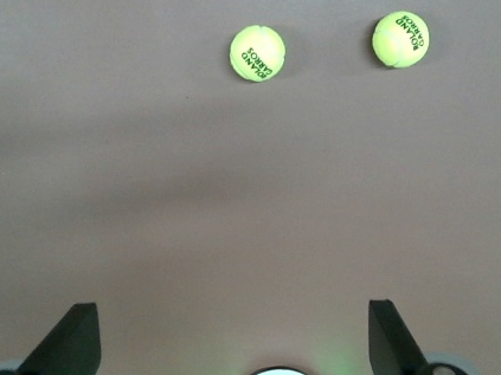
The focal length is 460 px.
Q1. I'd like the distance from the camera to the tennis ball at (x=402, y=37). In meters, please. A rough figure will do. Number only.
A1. 0.54

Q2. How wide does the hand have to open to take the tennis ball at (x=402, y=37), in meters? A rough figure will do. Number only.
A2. 0.07

